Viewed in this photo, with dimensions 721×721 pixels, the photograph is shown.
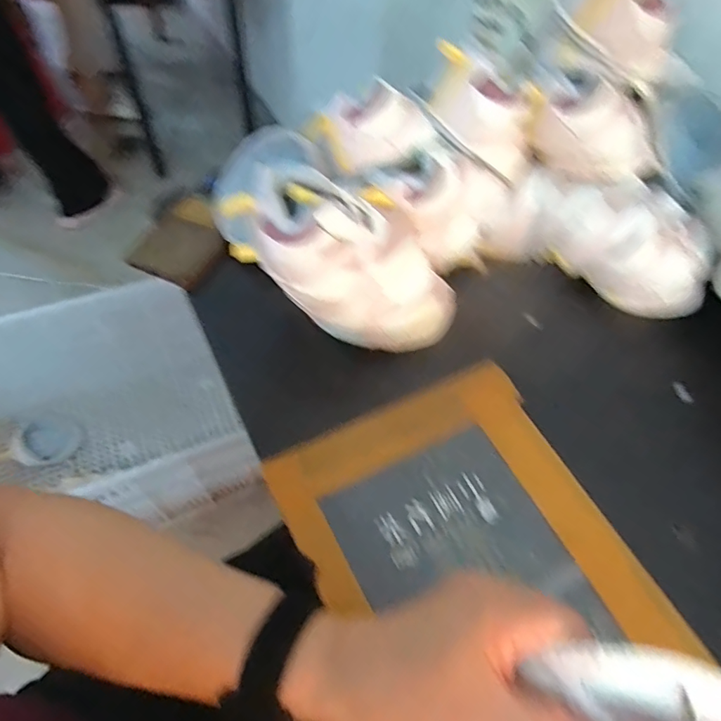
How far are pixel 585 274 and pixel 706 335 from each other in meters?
0.163

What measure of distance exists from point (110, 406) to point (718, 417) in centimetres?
115.3

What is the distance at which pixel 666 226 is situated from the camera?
44.2cm

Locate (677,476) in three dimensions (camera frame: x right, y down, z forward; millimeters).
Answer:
(333, 122, 524)

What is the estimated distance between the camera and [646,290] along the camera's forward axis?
0.457 metres

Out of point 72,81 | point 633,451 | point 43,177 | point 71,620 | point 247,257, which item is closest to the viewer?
point 71,620

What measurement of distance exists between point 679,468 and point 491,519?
0.953 ft

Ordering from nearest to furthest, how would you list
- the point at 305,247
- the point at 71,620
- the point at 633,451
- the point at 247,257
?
the point at 71,620
the point at 305,247
the point at 247,257
the point at 633,451

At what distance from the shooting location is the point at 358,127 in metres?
0.417

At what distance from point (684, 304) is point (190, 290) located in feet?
1.535

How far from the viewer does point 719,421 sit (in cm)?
50.5

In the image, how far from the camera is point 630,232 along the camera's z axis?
0.435 metres

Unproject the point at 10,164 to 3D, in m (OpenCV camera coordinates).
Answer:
(-1.070, -0.598, 1.521)

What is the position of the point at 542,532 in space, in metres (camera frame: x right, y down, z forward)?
(0.130, 0.123, 0.356)

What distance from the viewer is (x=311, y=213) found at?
0.338 metres

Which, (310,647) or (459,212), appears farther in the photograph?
(459,212)

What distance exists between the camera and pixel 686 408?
1.735 ft

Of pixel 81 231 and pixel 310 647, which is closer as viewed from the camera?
pixel 310 647

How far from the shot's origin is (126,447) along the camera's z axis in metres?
1.180

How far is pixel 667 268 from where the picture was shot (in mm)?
440

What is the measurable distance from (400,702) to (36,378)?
1.140 metres

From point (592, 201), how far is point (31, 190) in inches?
67.34

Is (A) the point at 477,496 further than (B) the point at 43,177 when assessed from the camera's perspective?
No
